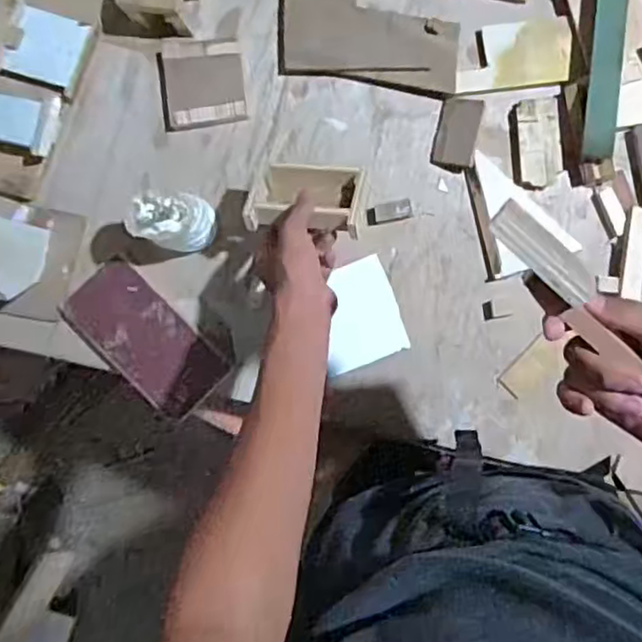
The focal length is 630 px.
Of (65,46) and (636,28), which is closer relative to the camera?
(636,28)

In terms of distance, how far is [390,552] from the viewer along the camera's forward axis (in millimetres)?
481

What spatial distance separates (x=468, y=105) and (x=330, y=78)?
6.79 inches

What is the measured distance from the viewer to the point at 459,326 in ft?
2.430

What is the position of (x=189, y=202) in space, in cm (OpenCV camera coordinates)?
(-13.7, -13.1, 69.6)

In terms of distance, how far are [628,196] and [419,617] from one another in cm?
52.7

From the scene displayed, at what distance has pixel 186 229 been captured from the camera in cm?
69.1

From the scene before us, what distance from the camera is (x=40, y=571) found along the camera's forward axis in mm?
1647

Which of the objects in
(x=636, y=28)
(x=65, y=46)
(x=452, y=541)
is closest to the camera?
(x=452, y=541)

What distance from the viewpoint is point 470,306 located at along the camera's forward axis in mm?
736

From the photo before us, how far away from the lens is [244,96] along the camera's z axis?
751 millimetres

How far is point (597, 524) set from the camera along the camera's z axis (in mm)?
467

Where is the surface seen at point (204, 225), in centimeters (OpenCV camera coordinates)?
(-12.8, -11.2, 73.5)

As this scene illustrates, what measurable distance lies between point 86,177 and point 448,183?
0.430 metres

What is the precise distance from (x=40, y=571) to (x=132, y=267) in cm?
115.1

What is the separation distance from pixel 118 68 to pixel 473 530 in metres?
0.657

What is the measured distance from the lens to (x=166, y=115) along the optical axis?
30.45 inches

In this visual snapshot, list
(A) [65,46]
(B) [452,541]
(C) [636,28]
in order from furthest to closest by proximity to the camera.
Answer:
(A) [65,46] > (C) [636,28] > (B) [452,541]

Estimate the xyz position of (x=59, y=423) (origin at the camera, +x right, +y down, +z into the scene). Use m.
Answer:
(-0.590, 0.221, 1.635)

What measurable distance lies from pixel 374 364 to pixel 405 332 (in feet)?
0.169

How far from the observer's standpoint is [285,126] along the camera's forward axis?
0.760m

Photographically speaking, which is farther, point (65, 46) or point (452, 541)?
point (65, 46)

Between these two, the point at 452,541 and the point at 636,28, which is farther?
the point at 636,28
